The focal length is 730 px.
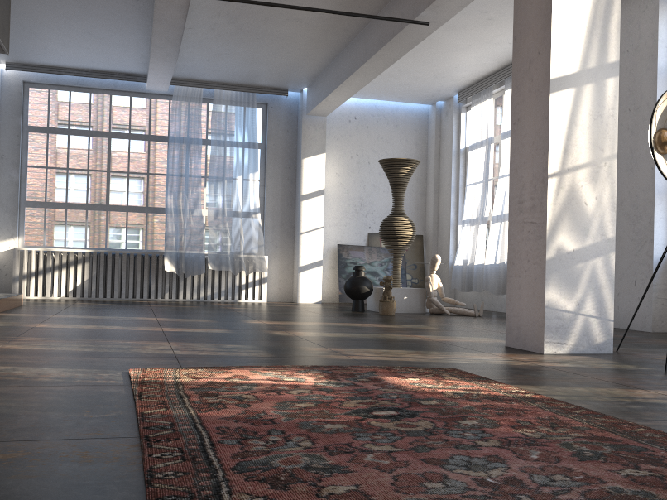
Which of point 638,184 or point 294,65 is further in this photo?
point 294,65

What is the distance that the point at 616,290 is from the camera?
28.3 feet

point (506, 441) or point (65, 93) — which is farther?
point (65, 93)

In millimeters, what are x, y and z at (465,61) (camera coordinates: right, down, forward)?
(2086, -2978, 11649)

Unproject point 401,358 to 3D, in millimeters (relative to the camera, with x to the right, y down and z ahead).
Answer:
(449, 710, 4802)

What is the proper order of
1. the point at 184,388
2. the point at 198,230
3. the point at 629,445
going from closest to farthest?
the point at 629,445, the point at 184,388, the point at 198,230

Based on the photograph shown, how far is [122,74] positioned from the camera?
42.4 feet

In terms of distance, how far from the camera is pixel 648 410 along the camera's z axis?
10.0 feet

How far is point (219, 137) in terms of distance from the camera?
1338 cm

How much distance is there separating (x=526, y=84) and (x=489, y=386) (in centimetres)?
299

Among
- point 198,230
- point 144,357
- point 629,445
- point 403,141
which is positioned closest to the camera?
point 629,445

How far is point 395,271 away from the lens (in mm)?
11158

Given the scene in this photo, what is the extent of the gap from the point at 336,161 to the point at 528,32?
8.63 m

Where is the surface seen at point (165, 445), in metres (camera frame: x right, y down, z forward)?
(-0.50, 0.58, 2.18)

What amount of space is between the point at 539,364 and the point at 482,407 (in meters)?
1.81

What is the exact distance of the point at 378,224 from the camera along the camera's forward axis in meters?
14.4

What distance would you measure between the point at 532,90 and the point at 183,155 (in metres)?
8.76

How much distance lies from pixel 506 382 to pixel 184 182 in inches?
409

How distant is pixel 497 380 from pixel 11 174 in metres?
11.1

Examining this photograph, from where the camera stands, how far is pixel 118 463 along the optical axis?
78.5 inches

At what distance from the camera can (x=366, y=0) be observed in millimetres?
9199

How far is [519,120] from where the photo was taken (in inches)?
229

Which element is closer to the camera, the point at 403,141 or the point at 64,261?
the point at 64,261
